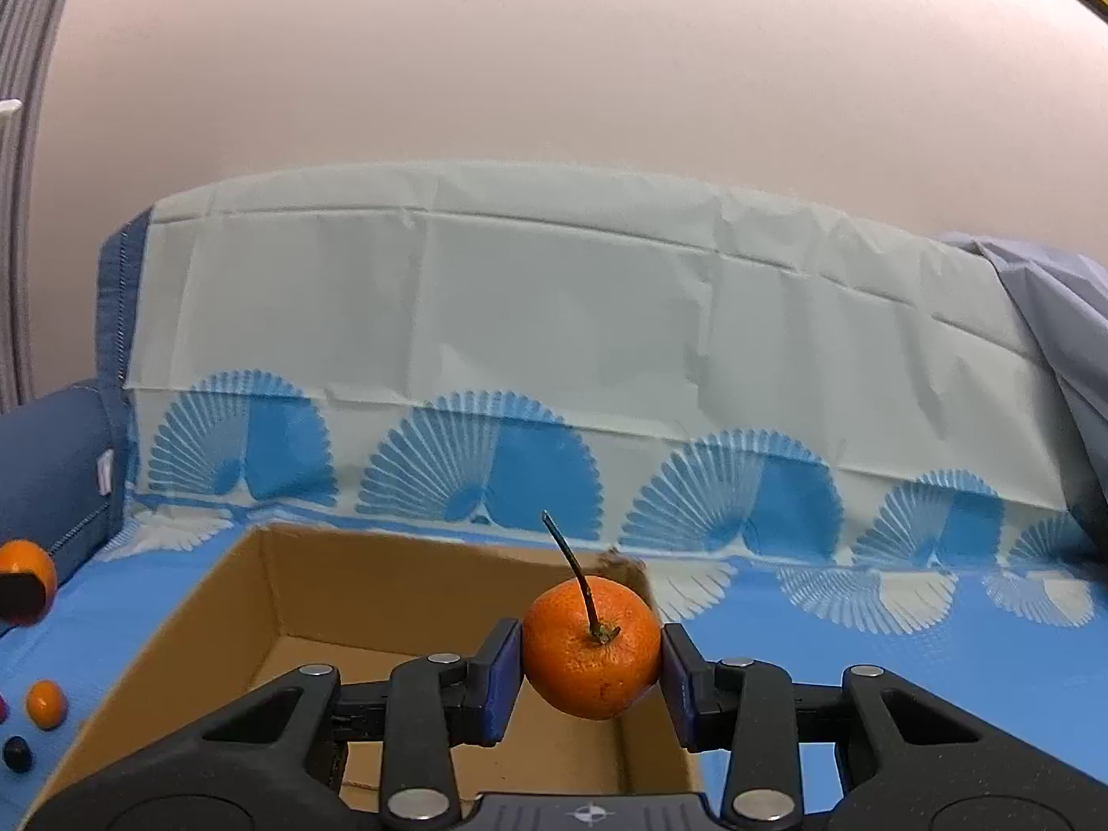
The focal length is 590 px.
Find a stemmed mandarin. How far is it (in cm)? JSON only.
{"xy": [591, 649], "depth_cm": 12.7}
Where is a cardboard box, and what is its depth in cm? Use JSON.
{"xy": [205, 598], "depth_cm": 30.9}
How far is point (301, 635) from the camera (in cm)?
42.4
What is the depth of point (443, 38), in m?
0.62
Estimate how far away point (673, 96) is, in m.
0.67
